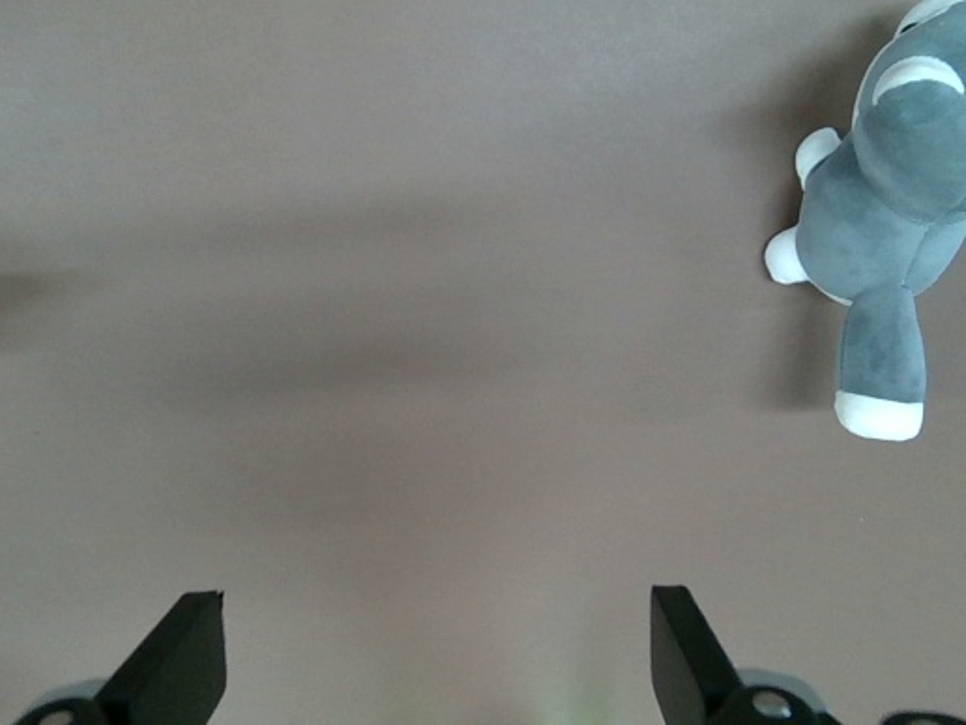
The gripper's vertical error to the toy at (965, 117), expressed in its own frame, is 147 millimetres up.
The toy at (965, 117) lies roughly 370 millimetres from the fingertips.
